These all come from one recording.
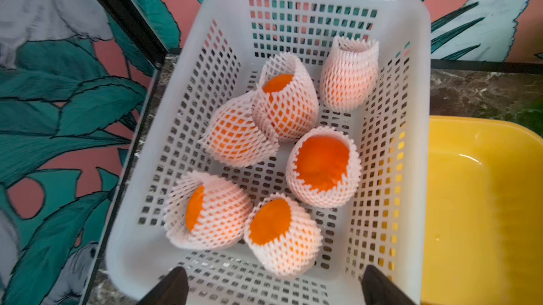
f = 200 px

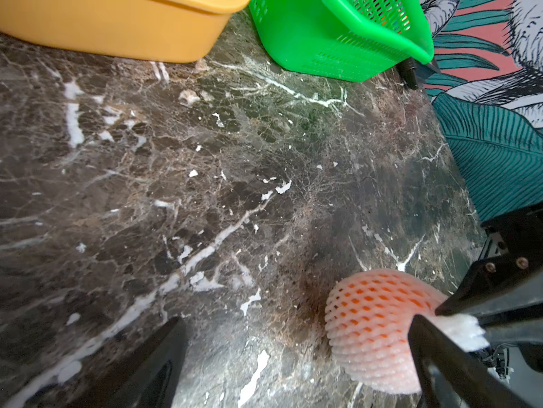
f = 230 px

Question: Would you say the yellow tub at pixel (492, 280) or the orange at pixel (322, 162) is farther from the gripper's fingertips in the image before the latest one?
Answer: the yellow tub

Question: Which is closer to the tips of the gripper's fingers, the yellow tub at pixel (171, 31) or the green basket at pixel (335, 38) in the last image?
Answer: the yellow tub

